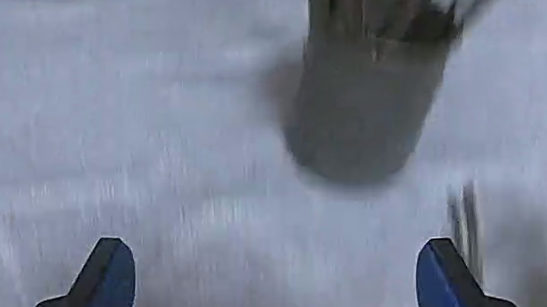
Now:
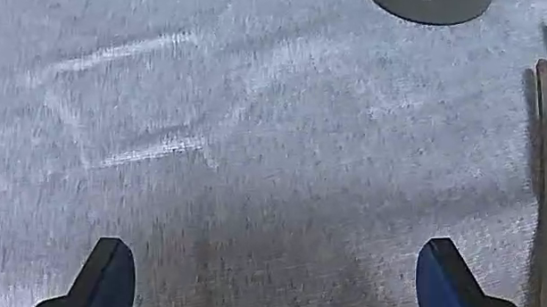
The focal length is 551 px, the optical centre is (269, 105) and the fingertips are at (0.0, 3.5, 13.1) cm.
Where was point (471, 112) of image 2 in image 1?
[375, 285]
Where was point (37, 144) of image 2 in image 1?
out of view
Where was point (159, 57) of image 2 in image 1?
[93, 201]
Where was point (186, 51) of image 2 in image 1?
[119, 198]
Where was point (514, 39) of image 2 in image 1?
[422, 213]
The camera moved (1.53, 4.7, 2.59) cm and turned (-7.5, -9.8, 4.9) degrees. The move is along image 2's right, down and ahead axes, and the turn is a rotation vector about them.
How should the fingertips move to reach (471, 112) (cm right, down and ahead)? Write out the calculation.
Same point in image 1: (375, 285)
Lens distortion: too large to triangulate
Depth by eye ≈ 25.2 cm
Right of the camera ≈ 9.7 cm
Down from the camera ≈ 0.3 cm
From the fingertips = (right, down, depth) − fingertips = (9.7, 0.3, 25.2) − (0.0, 3.5, 13.1) = (9.7, -3.2, 12.1) cm
If I closed now, would that point be between the fingertips? no
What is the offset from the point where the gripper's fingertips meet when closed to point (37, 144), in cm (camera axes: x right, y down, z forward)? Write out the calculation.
Same point in image 1: out of view, so can't triangulate
Depth by eye ≈ 25.6 cm
Right of the camera ≈ -11.6 cm
Down from the camera ≈ 1.9 cm
From the fingertips = (right, down, depth) − fingertips = (-11.6, 1.9, 25.6) − (0.0, 3.5, 13.1) = (-11.6, -1.6, 12.5) cm
If I closed now, would that point be between the fingertips? no
